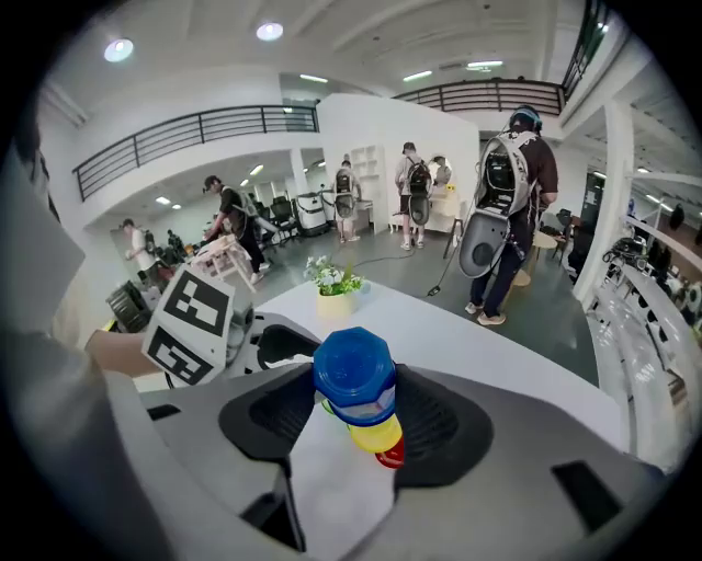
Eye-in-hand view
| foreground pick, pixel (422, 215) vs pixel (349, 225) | pixel (422, 215) |
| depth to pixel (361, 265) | 2.63 meters |
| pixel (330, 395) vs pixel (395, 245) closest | pixel (330, 395) |
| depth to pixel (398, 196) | 3.53 meters |
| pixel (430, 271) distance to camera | 2.23 meters |
